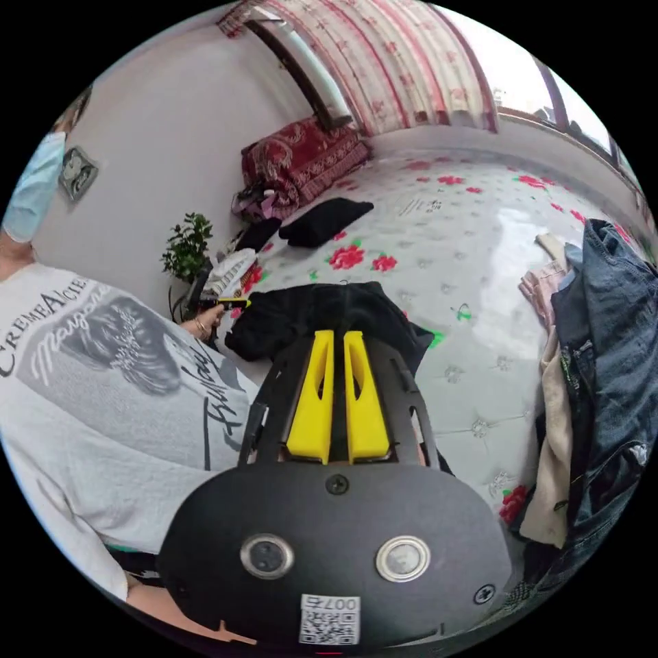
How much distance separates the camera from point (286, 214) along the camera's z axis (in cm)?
121.1

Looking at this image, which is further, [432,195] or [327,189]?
[327,189]

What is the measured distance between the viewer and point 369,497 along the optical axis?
4.0cm

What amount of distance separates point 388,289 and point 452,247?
26.9cm

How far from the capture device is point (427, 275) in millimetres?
488

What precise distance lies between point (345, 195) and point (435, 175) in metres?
0.56

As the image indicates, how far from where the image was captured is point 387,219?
0.70 m

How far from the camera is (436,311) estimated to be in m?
0.43

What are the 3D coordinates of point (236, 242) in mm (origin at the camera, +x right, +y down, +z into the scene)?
(-720, -730, 1328)

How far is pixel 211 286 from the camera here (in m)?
0.77

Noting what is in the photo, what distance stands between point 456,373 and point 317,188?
1.47 m

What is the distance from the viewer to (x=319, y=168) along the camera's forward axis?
1.12 m

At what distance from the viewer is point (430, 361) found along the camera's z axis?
377mm

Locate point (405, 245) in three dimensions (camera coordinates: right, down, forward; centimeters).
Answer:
(26.6, -30.5, 58.7)

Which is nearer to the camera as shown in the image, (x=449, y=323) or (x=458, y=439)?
(x=458, y=439)

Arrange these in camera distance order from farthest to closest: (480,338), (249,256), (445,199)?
(249,256)
(445,199)
(480,338)

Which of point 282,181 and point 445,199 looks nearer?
point 445,199

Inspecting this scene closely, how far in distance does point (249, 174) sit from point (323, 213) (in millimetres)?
1090

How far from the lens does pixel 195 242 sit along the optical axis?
0.95 m

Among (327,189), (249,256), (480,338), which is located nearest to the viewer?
(480,338)

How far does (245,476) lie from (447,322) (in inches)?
18.64

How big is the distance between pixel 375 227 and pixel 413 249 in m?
0.23

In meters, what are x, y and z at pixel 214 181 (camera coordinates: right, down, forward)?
(-0.904, -1.220, 1.094)
